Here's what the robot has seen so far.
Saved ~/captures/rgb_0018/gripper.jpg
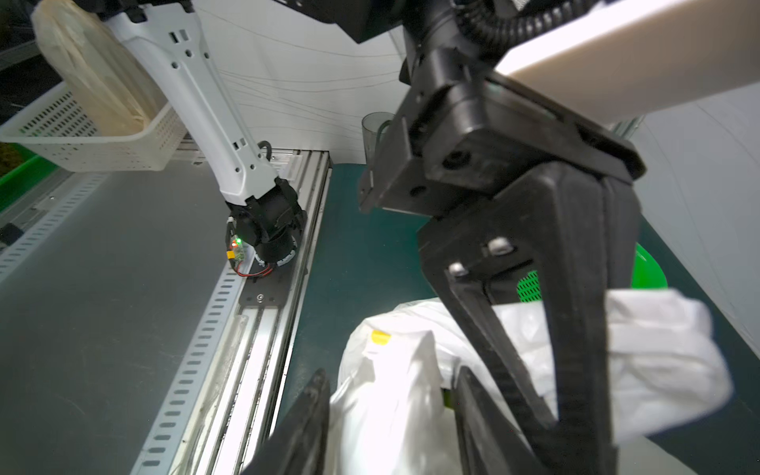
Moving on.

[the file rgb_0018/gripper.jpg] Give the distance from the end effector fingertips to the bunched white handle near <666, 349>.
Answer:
7.6 cm
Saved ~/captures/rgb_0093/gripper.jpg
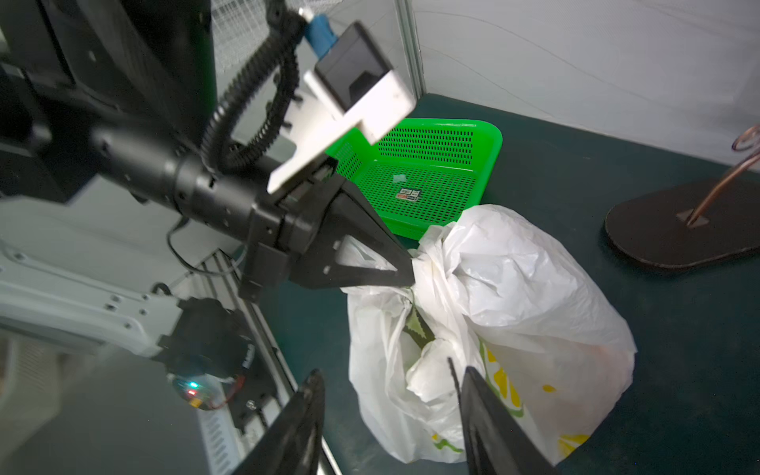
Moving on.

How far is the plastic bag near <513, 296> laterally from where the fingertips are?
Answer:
right: 8.1 cm
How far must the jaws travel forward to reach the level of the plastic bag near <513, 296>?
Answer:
7.8 cm
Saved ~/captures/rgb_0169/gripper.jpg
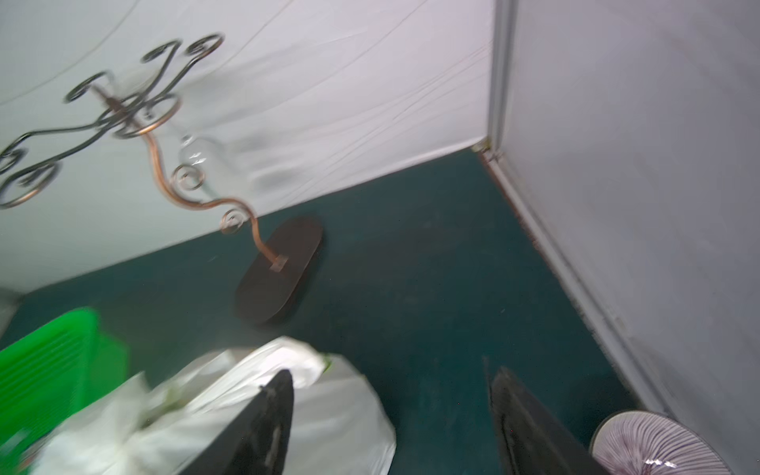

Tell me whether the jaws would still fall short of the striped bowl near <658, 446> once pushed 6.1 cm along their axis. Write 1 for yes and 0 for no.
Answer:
1
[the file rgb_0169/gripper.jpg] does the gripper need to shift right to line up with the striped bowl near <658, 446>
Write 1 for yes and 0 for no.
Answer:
1
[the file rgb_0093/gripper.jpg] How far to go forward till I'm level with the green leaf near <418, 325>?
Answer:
8.5 cm
